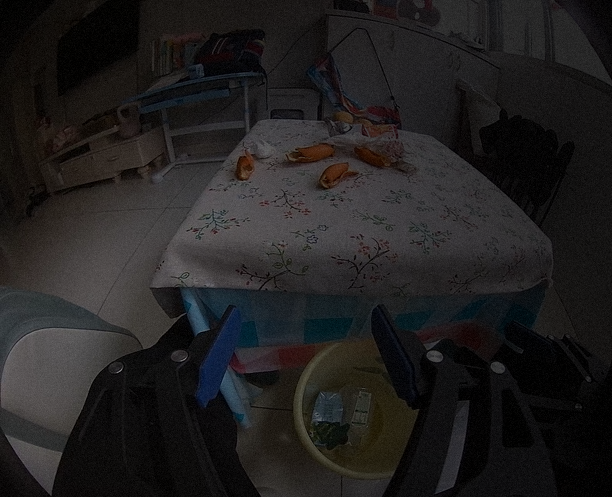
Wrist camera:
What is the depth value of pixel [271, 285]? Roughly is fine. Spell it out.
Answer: twenty centimetres
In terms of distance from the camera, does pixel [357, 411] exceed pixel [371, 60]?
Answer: no
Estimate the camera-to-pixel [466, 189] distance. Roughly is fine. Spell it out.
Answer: thirty centimetres
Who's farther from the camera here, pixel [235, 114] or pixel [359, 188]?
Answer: pixel [235, 114]
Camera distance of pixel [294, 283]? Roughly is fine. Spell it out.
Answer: twenty centimetres
